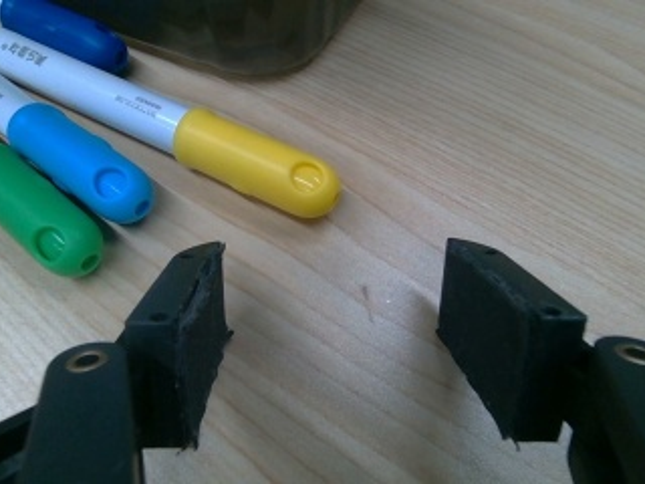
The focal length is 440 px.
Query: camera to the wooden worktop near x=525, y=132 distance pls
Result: 14.4cm.
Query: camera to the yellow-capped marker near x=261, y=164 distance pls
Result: 11.4cm.
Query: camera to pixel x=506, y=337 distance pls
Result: 7.2cm.
